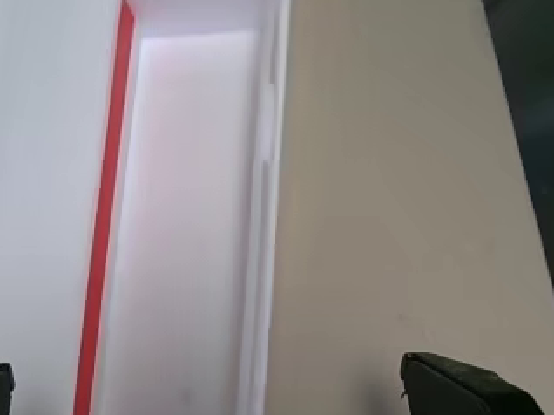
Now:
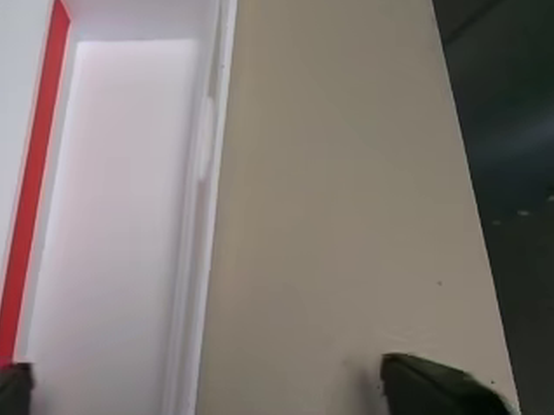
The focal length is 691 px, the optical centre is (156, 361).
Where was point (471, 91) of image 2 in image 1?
[516, 61]
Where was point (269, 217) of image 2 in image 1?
[330, 193]
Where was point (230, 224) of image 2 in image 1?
[294, 201]
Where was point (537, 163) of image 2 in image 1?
out of view
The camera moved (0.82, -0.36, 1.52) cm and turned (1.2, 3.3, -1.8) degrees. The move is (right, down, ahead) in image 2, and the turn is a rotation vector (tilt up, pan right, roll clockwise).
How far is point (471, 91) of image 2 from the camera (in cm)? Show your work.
In image 1: (516, 61)
Lens distortion: small
Without the rotation = (516, 61) rotated by (-1.2, -3.3, 1.8) degrees = (473, 96)
Parallax in y = 96 − 91 = 5 px, too small to triangulate
Depth ≈ 34.1 cm
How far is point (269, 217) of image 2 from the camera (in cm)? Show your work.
In image 1: (330, 193)
Lens distortion: small
Without the rotation = (330, 193) rotated by (-1.2, -3.3, 1.8) degrees = (292, 215)
Parallax in x = 292 − 269 = 23 px
Pixels from centre = 292 − 156 = 136 px
Depth = (focal length × move right − pixels from centre × move ahead) / parallax = (691 × 0.82 − 136 × 1.52) / 23 = (566.62 − 206.72) / 23 = 359.9 / 23 = 15.6 cm
